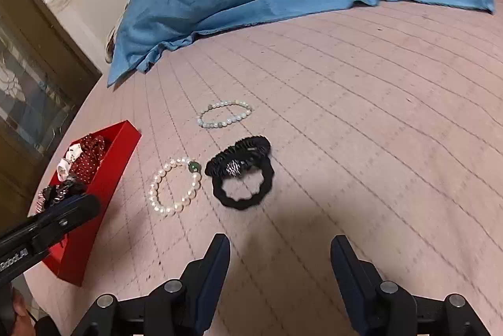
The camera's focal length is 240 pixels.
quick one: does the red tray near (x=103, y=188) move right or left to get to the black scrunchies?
right
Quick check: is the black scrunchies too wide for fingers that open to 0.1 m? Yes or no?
no
